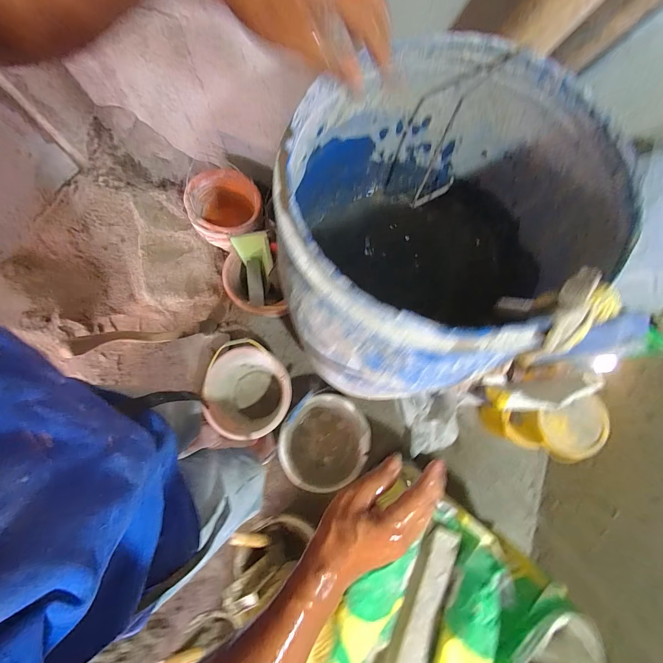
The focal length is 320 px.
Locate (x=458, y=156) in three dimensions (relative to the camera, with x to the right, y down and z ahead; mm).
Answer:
(252, -348, 629)

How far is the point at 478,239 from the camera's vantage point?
27.93 inches

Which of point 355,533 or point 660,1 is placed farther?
point 660,1

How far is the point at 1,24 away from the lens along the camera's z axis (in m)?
0.216

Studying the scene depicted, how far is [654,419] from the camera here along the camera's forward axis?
88.1 centimetres

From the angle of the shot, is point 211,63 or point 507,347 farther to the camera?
point 211,63

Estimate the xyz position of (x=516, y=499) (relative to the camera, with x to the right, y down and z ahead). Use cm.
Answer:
(66.5, 60.4, 114.1)

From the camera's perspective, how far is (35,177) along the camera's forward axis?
1.140 meters

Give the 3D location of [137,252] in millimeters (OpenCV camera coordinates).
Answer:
(-759, -310, 1241)

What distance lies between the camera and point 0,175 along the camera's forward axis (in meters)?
1.066

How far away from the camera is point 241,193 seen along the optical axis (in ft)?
3.920

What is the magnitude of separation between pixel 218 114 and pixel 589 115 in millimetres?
1068

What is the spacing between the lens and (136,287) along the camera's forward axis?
120.5 centimetres

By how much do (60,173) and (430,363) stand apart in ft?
5.032

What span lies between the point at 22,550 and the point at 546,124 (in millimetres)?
693

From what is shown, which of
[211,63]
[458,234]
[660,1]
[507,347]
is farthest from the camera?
[211,63]

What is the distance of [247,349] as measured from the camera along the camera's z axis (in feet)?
3.527

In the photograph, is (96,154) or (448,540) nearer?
(448,540)

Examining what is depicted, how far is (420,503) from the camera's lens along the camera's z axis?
29.8 centimetres

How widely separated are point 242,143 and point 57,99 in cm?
61.8

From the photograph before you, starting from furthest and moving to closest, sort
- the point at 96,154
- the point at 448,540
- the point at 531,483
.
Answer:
the point at 96,154 → the point at 531,483 → the point at 448,540

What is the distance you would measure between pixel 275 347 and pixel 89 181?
0.979 m

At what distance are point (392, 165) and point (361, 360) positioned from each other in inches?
18.74
